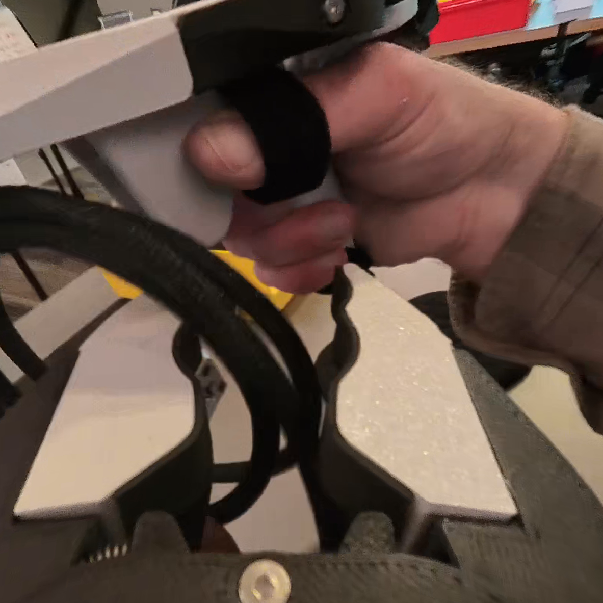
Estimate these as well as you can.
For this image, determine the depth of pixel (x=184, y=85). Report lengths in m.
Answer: 0.088 m
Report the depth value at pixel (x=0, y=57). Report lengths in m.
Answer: 1.310 m
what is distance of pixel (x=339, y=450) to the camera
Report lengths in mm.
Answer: 71 mm
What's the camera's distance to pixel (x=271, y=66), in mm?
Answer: 99 mm
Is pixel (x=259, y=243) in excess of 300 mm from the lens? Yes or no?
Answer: no
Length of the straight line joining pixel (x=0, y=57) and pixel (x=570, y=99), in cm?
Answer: 277.6 cm
